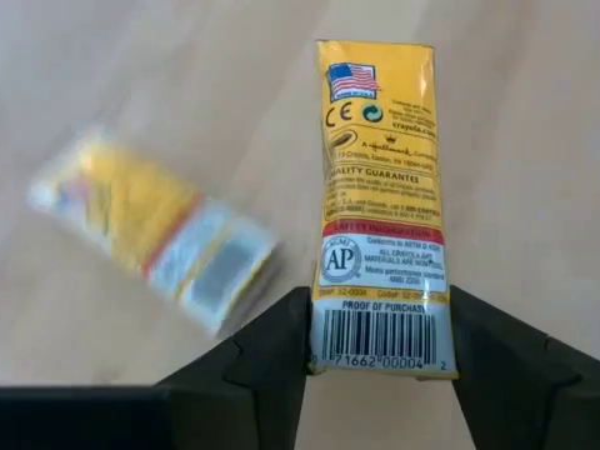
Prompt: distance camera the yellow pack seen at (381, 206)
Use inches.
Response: 3.4

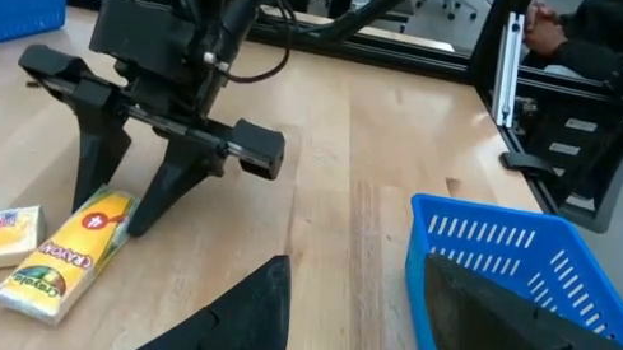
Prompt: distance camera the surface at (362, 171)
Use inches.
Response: 14.7

